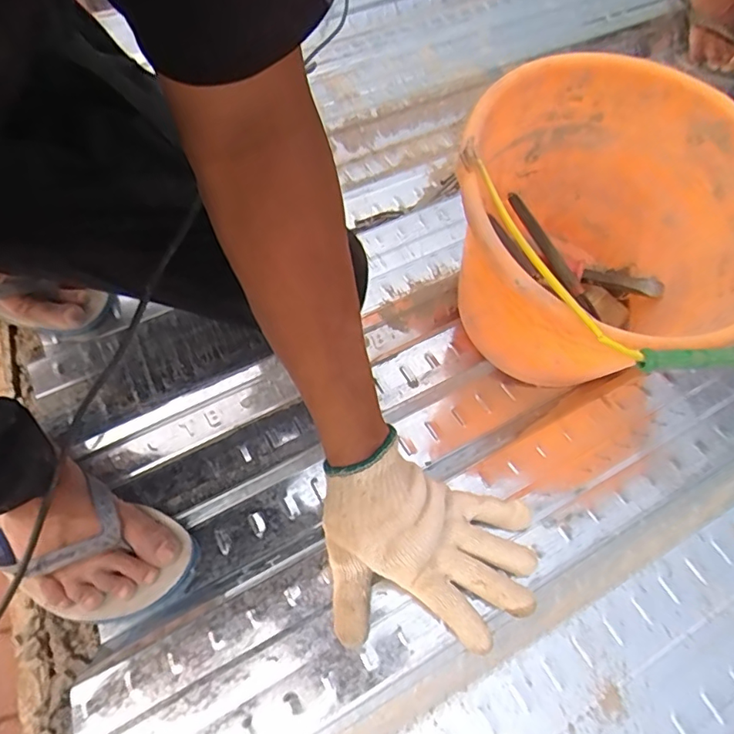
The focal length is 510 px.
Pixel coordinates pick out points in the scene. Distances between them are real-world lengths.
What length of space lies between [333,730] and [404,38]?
44.77 inches

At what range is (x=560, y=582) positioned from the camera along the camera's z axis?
43.1 centimetres

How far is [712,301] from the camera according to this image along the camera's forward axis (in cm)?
47.3

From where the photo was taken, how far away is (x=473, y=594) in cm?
41.0

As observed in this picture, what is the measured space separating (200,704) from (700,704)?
16.17 inches

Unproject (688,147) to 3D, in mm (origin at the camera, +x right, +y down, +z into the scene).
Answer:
(320, -217, 507)

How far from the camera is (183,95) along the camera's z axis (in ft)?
0.94

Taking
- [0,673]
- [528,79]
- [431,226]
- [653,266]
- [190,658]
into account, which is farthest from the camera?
[0,673]

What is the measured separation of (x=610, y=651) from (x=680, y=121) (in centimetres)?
49.5

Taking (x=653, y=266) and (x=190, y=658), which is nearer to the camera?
(x=190, y=658)

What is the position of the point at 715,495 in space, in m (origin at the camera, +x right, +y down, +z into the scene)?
(0.338, 0.125, 0.481)

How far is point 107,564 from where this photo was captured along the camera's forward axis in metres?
0.47

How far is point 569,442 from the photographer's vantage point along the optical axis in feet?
1.61

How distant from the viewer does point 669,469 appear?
0.47 meters

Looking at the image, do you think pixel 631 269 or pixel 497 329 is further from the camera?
pixel 631 269

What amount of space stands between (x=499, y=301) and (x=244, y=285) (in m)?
0.23

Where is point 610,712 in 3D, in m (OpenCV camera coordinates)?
(0.203, 0.289, 0.409)

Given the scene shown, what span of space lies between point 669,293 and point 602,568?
0.31 metres

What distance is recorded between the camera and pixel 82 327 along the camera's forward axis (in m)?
0.65

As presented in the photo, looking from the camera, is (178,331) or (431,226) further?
(431,226)

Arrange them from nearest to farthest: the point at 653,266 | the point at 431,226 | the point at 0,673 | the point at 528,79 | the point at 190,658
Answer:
the point at 190,658, the point at 528,79, the point at 653,266, the point at 431,226, the point at 0,673

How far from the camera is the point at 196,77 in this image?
0.839ft

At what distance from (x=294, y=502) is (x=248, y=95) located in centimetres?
37.4
